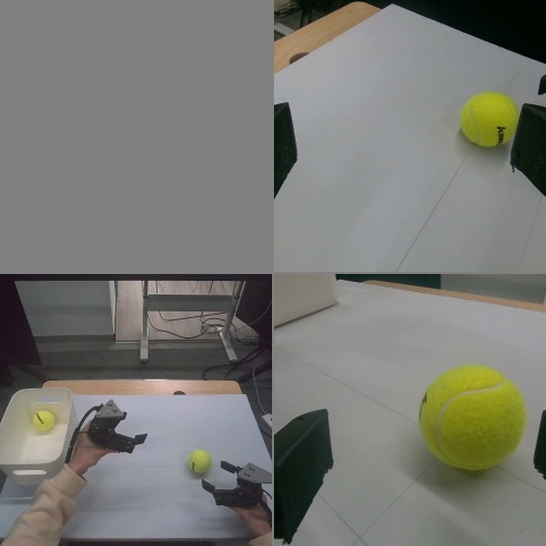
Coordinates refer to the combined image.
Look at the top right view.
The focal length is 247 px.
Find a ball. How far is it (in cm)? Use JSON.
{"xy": [489, 119], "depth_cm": 27.0}
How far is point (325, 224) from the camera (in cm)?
23.9
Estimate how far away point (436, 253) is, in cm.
23.1
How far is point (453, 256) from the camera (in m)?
0.23
